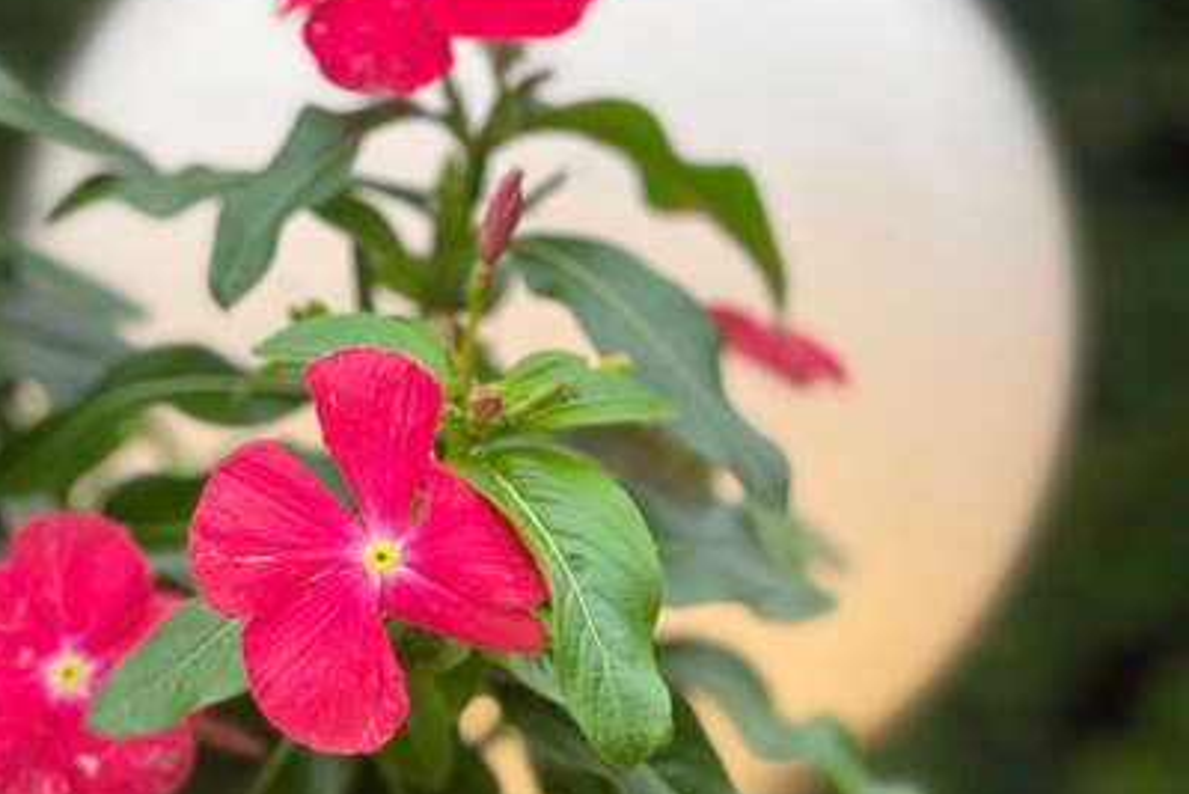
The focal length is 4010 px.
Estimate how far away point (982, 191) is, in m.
0.724
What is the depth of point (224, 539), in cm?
41.4
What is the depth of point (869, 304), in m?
0.714
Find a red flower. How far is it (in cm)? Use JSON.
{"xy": [358, 557], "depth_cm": 41.8}
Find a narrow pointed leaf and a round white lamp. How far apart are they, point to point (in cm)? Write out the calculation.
Narrow pointed leaf: at (590, 590), depth ≈ 41.8 cm
Round white lamp: at (735, 81), depth ≈ 70.0 cm
Gap across the image ≈ 8.6 cm
Depth gap = 70.0 - 41.8 = 28.2 cm
Straight-line distance = √(gap across the image² + depth gap²) = √(8.6² + 28.2²) = 29.5 cm
